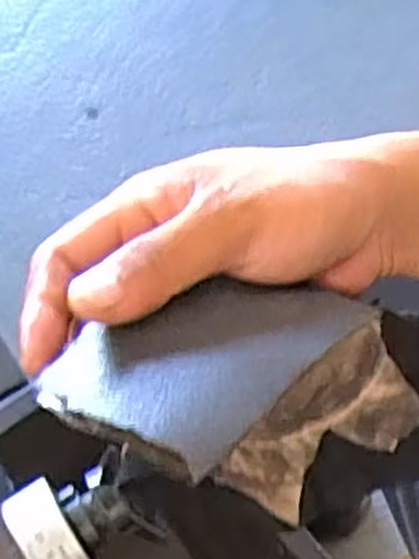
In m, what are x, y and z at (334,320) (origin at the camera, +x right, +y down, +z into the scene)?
(0.045, 0.015, 0.289)

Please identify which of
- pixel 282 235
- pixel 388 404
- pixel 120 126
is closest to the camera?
pixel 282 235

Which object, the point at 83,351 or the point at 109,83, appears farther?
the point at 109,83

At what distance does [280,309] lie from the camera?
0.952ft

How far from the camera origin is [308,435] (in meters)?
0.328

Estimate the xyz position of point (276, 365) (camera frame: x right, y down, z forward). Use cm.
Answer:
(2.2, 2.8, 26.5)

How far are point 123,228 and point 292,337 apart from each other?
8.1 centimetres

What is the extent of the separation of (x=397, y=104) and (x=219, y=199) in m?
1.242

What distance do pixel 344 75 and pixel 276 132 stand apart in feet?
0.503

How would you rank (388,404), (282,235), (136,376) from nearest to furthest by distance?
1. (136,376)
2. (282,235)
3. (388,404)

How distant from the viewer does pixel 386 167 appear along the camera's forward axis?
311 millimetres

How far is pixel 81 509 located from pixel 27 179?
3.205 ft

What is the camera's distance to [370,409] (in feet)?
1.071

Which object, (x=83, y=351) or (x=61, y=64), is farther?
(x=61, y=64)

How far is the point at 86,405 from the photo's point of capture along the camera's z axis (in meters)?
0.258

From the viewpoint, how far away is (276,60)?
1.367m

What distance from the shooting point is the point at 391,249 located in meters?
0.324

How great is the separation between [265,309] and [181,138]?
112.2 centimetres

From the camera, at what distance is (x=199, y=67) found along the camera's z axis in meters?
1.372

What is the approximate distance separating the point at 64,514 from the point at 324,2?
3.939 feet

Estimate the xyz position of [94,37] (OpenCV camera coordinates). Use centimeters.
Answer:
(-19.5, -41.5, 141.9)

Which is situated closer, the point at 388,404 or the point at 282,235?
the point at 282,235

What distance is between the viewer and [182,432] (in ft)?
0.809
